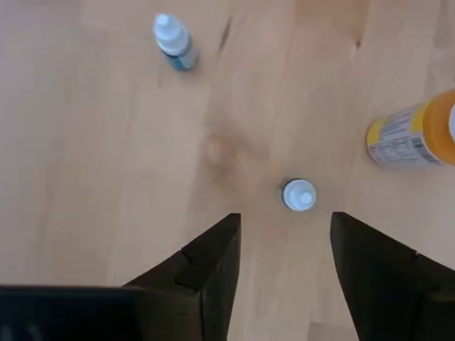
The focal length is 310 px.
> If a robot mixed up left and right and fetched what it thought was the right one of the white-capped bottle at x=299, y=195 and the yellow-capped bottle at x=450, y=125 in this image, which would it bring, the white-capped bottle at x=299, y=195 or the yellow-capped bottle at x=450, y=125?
the white-capped bottle
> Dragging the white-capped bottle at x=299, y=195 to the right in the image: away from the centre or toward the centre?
away from the centre
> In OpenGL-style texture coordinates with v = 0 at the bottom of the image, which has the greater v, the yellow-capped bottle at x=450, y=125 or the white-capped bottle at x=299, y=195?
the yellow-capped bottle
